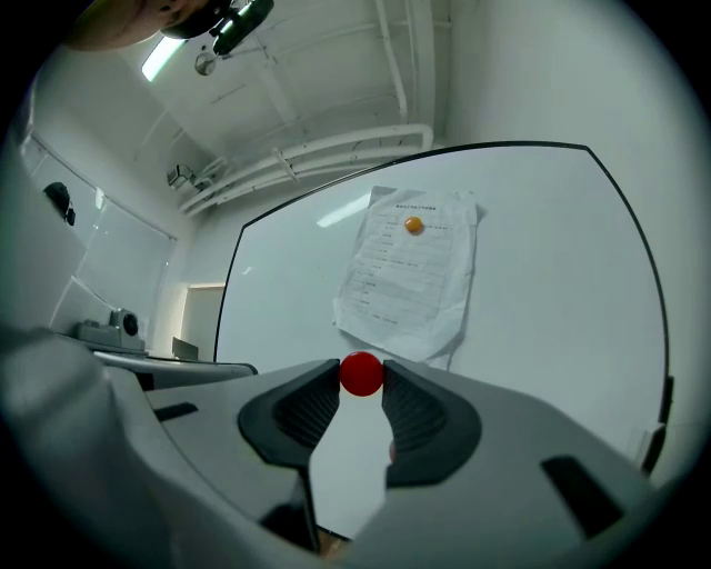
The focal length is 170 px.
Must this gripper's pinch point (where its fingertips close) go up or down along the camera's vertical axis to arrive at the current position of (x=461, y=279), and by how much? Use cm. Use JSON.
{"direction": "up", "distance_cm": 5.5}

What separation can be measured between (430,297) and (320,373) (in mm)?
199

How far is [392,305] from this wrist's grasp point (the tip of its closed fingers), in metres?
0.164

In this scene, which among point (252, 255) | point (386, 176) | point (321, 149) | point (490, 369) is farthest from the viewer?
point (321, 149)

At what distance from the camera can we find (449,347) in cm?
20.4

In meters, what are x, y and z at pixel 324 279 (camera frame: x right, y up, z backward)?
(-0.069, 0.003, -0.333)

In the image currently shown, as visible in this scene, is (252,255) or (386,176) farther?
(252,255)

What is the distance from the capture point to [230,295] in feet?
1.614

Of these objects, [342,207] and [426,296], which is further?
[342,207]

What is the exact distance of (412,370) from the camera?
0.300 feet

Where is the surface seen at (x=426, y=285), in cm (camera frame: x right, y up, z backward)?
(10.2, -0.6, -24.6)

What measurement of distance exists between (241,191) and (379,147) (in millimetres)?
1646

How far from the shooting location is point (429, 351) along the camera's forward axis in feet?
0.687

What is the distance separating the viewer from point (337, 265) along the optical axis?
331mm

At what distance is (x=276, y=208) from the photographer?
52.4 centimetres

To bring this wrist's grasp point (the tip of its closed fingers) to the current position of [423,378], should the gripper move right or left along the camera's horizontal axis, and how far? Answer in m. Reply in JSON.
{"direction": "right", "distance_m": 0.040}

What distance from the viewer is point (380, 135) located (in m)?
1.143

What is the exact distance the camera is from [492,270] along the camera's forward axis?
8.27 inches

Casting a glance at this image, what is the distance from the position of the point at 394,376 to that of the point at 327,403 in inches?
1.81

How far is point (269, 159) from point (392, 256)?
182.1 cm

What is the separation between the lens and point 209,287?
172.5cm

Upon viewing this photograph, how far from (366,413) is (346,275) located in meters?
0.238

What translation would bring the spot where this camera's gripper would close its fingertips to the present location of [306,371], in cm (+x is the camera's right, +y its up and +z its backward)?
(-2.4, 0.0, 1.8)

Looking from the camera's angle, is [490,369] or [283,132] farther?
[283,132]

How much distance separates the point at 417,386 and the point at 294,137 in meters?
2.621

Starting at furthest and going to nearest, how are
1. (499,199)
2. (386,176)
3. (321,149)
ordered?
(321,149) → (386,176) → (499,199)

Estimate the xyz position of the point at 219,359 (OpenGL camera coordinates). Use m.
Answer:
(-0.461, -0.259, -0.429)
